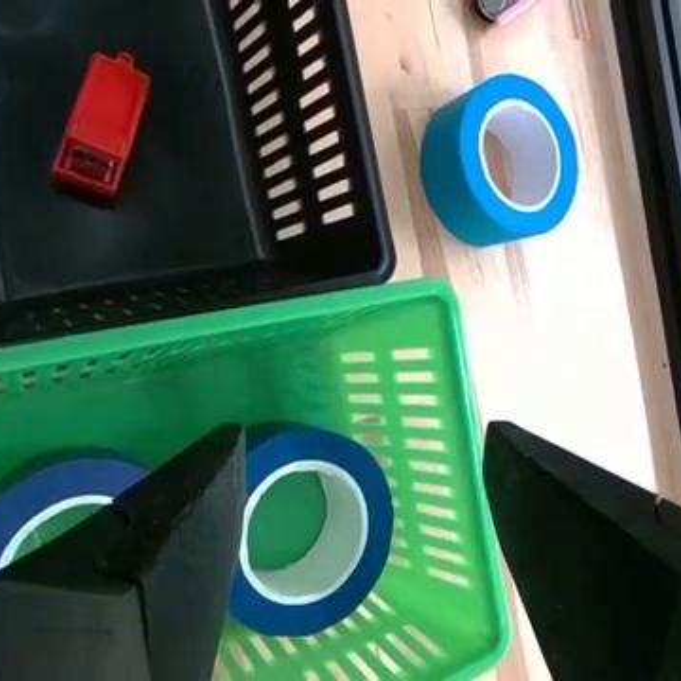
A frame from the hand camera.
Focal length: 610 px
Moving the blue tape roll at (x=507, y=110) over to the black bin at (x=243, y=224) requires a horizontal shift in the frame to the left.
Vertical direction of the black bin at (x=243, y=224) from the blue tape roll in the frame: down
